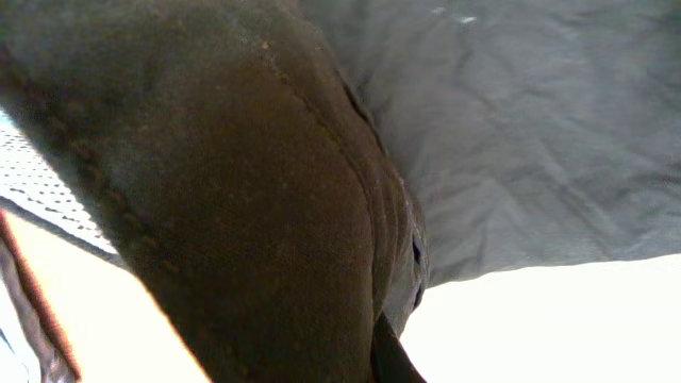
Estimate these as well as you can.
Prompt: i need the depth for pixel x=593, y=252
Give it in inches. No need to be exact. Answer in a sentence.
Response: The range from the camera to pixel x=593, y=252 is 10 in.

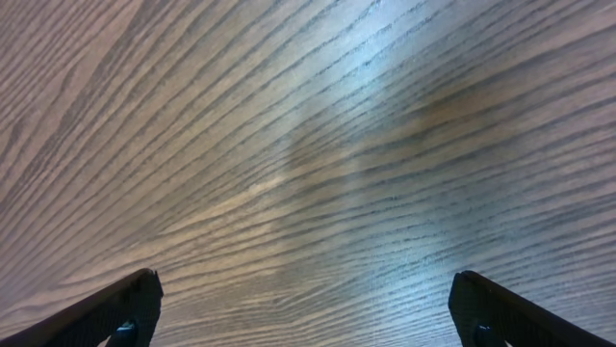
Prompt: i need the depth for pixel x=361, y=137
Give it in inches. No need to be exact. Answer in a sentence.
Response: The range from the camera to pixel x=361, y=137 is 6 in.

